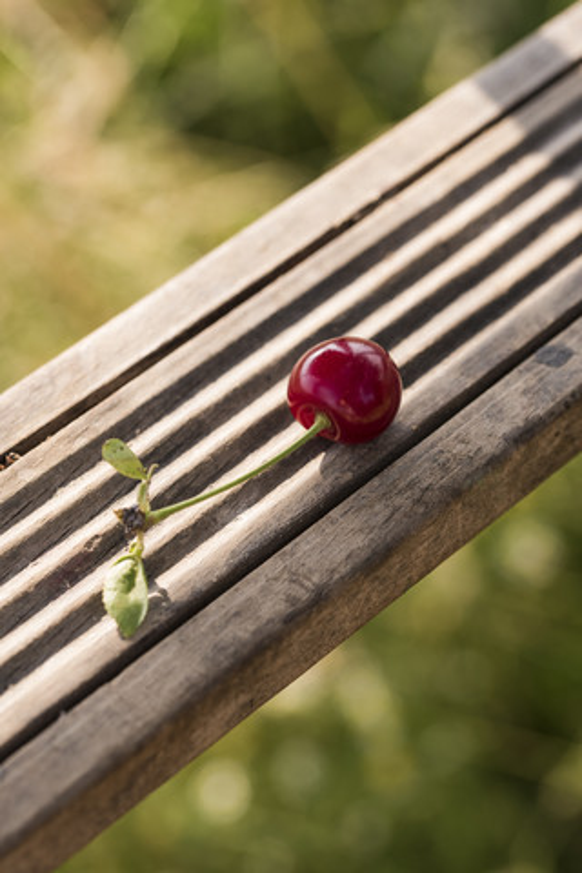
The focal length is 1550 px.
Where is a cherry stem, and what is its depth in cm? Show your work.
Pixel: (242, 479)
Edges: (146, 526), (330, 424)
Apparent span = √((330 − 146)² + (526 − 424)²) = 210 px
Actual span ≈ 3.9 cm
Distance from the camera = focal length × actual span ÷ apparent span = 1550 × 3.9 ÷ 210 = 28.8 cm
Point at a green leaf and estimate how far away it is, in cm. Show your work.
Pixel: (126, 593)
Edges: (126, 555), (128, 635)
Apparent span = √((128 − 126)² + (635 − 555)²) = 80 px
Actual span ≈ 1.4 cm
Distance from the camera = focal length × actual span ÷ apparent span = 1550 × 1.4 ÷ 80 = 27.1 cm
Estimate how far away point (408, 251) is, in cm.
32.7
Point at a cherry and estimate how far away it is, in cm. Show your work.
Pixel: (313, 399)
Edges: (106, 581), (386, 355)
Apparent span = √((386 − 106)² + (581 − 355)²) = 360 px
Actual span ≈ 6.7 cm
Distance from the camera = focal length × actual span ÷ apparent span = 1550 × 6.7 ÷ 360 = 28.8 cm
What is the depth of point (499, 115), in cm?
35.3
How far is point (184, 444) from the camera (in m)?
0.300
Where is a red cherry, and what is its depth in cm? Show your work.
Pixel: (346, 388)
Edges: (290, 379), (401, 397)
Apparent span = √((401 − 290)² + (397 − 379)²) = 112 px
Actual span ≈ 2.1 cm
Distance from the camera = focal length × actual span ÷ apparent span = 1550 × 2.1 ÷ 112 = 29.1 cm
